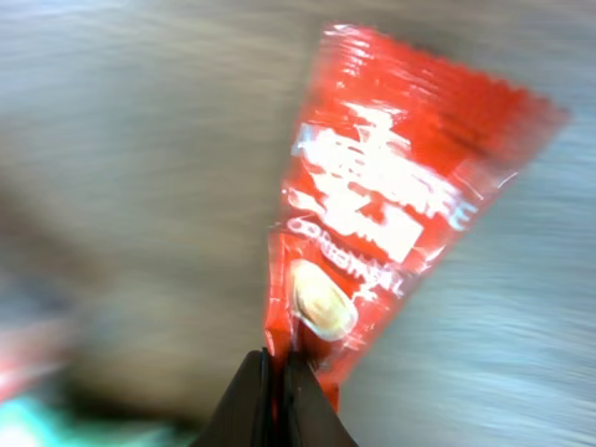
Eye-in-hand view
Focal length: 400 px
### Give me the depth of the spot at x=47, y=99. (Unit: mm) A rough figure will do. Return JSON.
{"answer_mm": 77}

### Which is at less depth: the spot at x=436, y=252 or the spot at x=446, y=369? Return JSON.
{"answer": "spot at x=436, y=252"}

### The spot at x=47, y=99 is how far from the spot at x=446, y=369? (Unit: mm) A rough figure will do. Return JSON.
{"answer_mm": 113}

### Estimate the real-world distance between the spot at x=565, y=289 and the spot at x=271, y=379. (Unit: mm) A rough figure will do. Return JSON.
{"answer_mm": 70}

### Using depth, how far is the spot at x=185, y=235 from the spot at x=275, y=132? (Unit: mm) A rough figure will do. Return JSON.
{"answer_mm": 32}

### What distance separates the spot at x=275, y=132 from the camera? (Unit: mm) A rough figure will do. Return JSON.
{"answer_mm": 79}

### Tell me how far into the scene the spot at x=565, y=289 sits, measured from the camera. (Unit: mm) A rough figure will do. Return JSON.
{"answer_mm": 95}

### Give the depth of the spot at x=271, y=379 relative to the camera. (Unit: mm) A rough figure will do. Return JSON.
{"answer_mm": 80}

